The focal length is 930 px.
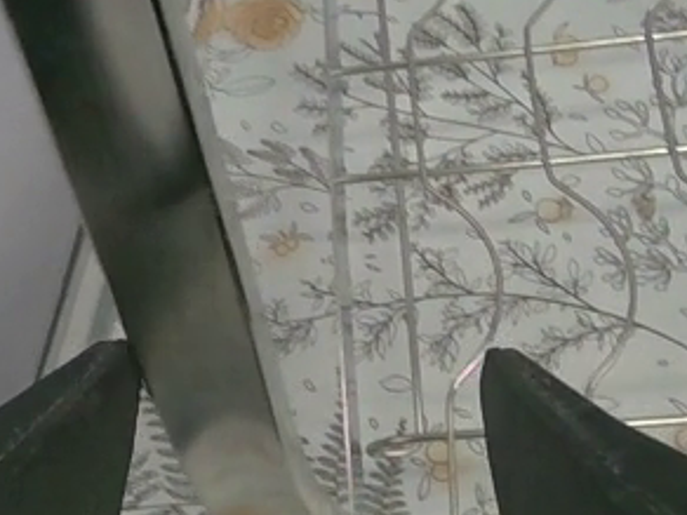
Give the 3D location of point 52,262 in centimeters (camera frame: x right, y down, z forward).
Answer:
(-11.8, 0.2, 37.1)

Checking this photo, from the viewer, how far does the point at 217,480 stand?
0.161 meters

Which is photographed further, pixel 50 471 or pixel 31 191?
pixel 31 191

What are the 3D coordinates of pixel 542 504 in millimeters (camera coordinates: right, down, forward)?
(25, 31, 115)

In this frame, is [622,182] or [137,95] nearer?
[137,95]

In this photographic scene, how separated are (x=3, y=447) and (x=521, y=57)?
29.4 cm

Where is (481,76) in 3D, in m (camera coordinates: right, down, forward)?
(0.052, -0.069, 0.354)

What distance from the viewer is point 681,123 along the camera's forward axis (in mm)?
334

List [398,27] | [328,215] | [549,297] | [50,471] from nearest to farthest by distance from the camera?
1. [50,471]
2. [549,297]
3. [328,215]
4. [398,27]

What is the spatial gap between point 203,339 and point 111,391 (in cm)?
1.5

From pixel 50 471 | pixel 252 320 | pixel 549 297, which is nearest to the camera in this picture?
pixel 50 471

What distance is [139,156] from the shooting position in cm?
11.4

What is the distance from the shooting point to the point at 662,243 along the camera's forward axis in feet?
1.045

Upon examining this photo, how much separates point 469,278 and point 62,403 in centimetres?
22.4

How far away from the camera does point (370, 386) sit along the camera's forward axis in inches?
12.37

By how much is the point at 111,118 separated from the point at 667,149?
0.868ft

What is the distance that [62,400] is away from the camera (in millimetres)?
115

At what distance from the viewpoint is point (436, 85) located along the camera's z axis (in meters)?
0.355

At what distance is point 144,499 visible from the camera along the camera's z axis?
31.0 cm

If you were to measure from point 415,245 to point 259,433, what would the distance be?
186 mm

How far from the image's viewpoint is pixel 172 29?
0.349ft

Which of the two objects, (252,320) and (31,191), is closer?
(252,320)

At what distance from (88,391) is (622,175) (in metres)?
0.250
